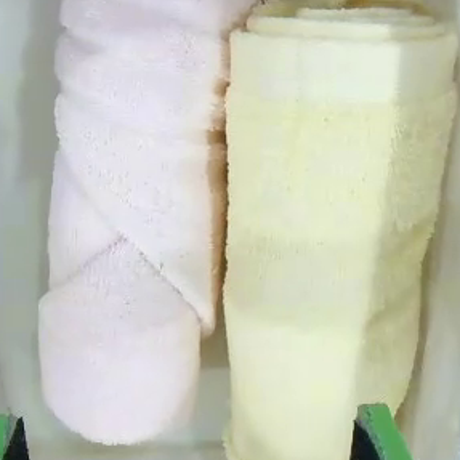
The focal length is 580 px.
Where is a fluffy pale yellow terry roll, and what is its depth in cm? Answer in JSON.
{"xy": [340, 100], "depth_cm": 17.4}
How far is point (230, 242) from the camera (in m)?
0.22
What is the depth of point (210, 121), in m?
0.20
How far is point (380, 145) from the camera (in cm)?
17.2
